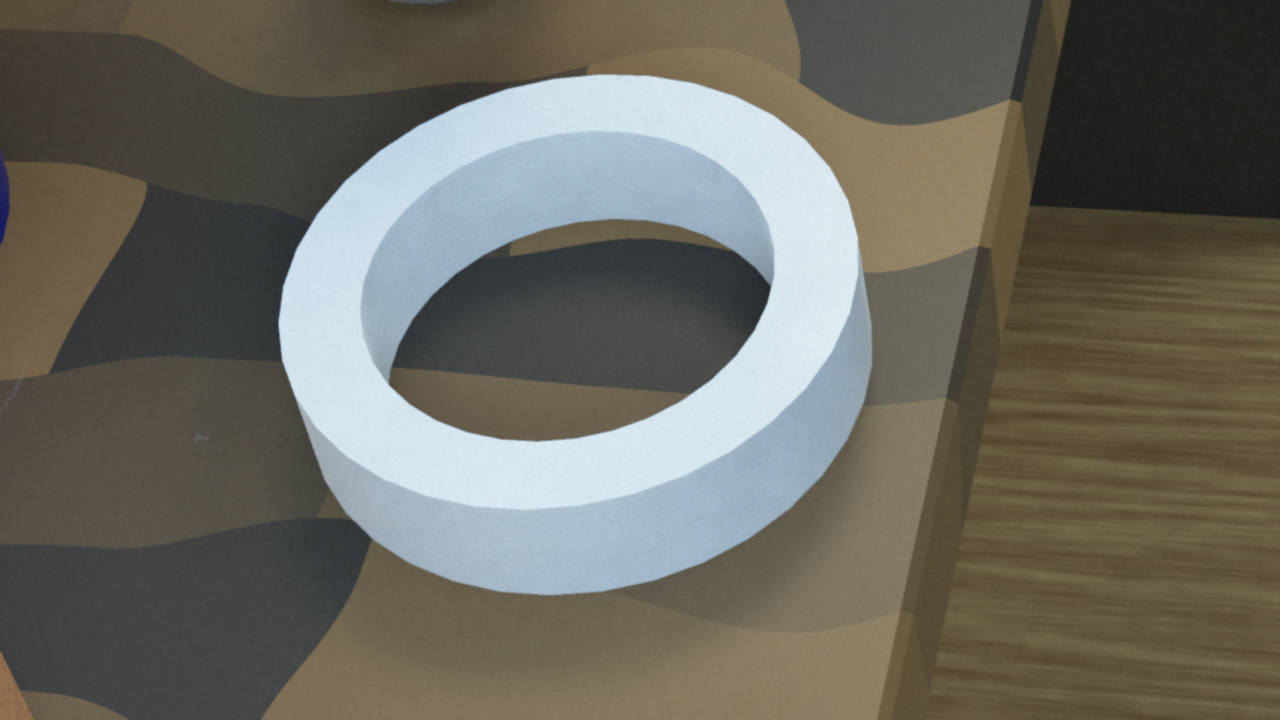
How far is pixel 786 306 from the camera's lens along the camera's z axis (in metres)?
0.615

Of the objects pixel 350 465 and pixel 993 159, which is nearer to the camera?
pixel 350 465

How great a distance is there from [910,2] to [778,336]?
0.374 feet

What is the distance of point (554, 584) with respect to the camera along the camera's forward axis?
1.996 feet

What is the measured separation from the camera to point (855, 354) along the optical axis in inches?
24.38

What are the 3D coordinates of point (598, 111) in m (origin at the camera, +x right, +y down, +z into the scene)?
(-0.008, -0.047, 0.655)

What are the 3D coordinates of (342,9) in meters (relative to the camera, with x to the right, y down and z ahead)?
(-0.062, -0.073, 0.723)

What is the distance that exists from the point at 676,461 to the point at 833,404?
3.5 centimetres

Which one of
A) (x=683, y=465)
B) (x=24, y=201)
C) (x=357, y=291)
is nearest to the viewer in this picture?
(x=683, y=465)

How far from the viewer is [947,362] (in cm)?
63.2

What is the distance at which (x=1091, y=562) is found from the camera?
144.3 centimetres

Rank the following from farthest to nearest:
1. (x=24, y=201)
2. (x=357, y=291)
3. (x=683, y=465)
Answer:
(x=24, y=201)
(x=357, y=291)
(x=683, y=465)

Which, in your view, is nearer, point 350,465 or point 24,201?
point 350,465

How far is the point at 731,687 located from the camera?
1.940ft

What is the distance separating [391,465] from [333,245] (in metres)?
0.057

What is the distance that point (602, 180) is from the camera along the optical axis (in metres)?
0.662

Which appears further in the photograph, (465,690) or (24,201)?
(24,201)

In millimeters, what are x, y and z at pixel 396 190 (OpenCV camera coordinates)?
(-45, -32, 650)

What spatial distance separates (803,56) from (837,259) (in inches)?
3.26

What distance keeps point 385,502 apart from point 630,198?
0.089 m

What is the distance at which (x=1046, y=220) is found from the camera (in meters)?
1.575

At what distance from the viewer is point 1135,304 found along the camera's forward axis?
5.031 ft

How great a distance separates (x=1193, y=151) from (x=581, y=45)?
869 mm
